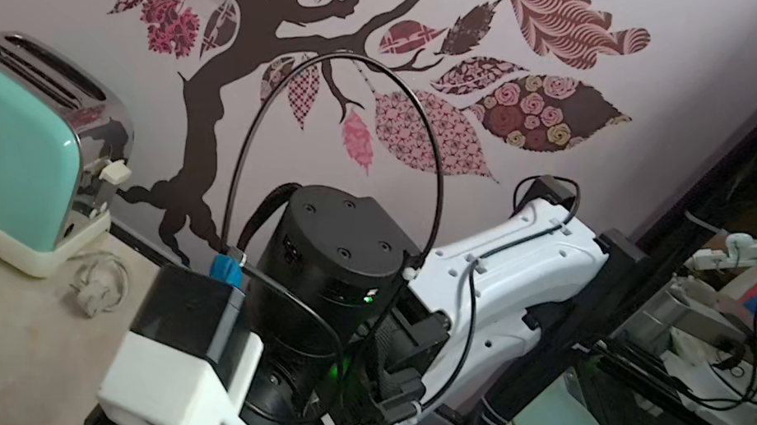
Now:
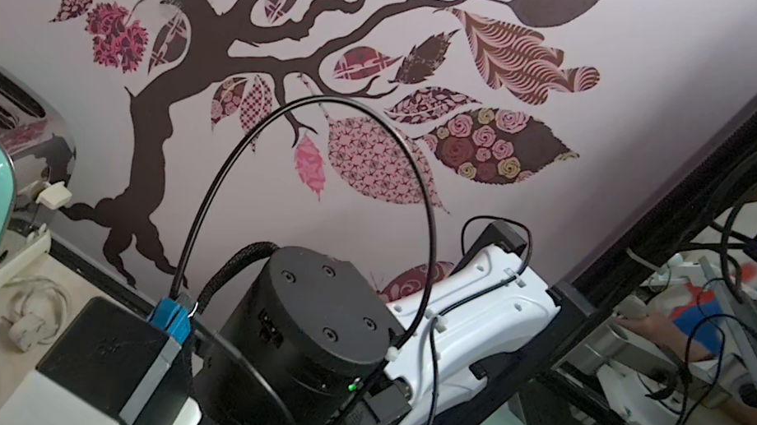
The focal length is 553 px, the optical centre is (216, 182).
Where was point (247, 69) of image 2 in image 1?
[294, 49]
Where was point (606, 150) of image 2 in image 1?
[660, 112]
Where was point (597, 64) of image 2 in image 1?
[647, 25]
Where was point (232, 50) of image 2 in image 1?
[280, 31]
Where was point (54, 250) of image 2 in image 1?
[114, 230]
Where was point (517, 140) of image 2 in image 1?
[567, 106]
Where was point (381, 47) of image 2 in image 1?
[425, 20]
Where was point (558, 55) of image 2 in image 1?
[606, 18]
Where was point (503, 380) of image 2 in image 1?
[554, 334]
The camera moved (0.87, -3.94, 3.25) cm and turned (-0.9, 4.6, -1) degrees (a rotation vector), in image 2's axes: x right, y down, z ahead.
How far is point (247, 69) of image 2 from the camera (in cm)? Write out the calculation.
Same point in image 1: (294, 49)
Lens distortion: small, but non-square pixels can throw off triangulation
Depth ≈ 67.6 cm
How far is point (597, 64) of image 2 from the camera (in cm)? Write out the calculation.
Same point in image 1: (647, 25)
Lens distortion: small, but non-square pixels can throw off triangulation
Depth ≈ 57.2 cm
